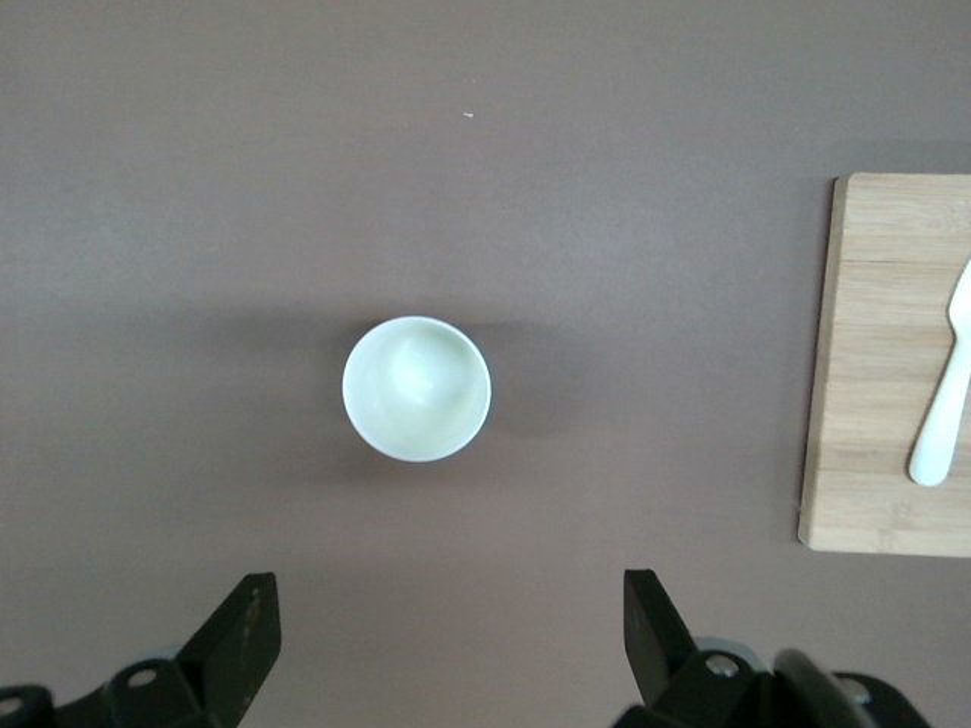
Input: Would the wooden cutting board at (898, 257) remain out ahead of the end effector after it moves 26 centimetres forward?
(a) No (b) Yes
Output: (a) No
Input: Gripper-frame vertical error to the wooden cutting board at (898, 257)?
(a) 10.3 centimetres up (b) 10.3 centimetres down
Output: (a) 10.3 centimetres up
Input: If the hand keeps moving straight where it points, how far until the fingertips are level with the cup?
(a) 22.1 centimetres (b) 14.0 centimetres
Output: (a) 22.1 centimetres
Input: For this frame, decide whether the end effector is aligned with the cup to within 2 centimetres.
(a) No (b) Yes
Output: (a) No
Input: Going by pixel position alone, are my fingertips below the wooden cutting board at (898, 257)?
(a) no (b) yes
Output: (b) yes
